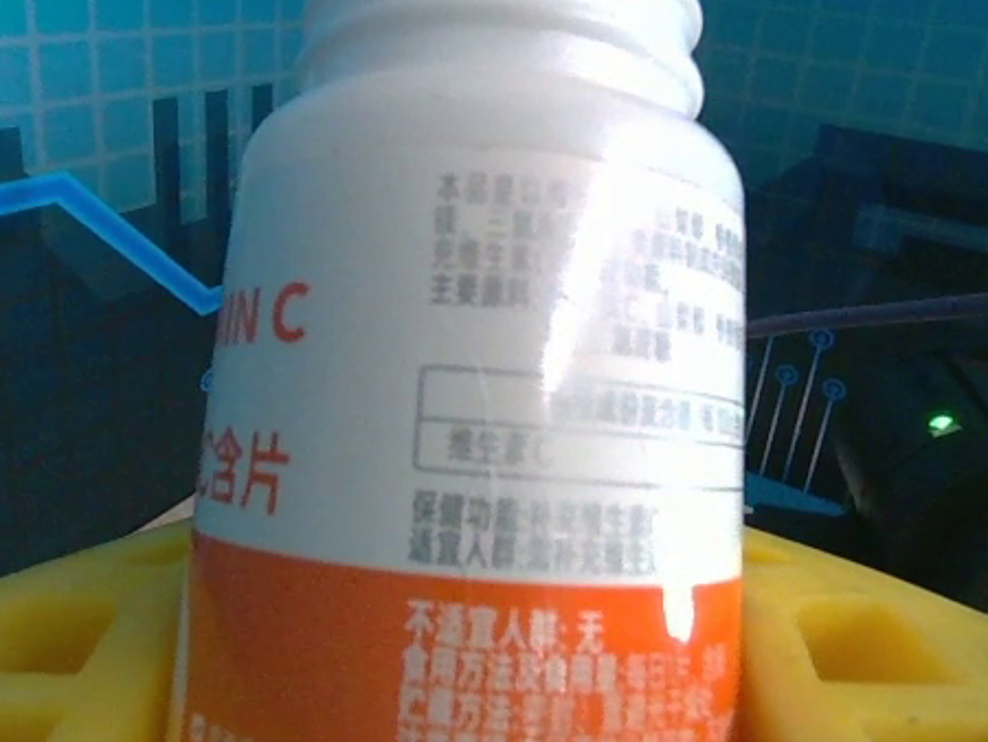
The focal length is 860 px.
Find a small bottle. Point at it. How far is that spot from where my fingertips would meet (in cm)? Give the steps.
Where the fingertips would meet: at (446, 563), depth ~ 9.3 cm
Small bottle: at (466, 567), depth ~ 5.2 cm
Ahead = object depth - fingertip depth = 5.2 - 9.3 = -4.1 cm
Right of the fingertips ~ 0.1 cm
Down from the fingertips ~ -1.5 cm
Distance = sqrt(ahead**2 + right**2 + down**2) = sqrt((-4.1)**2 + 0.1**2 + (-1.5)**2) = 4.4 cm
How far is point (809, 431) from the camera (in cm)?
69.5
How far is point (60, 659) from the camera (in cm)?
7.2
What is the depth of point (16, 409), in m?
0.487
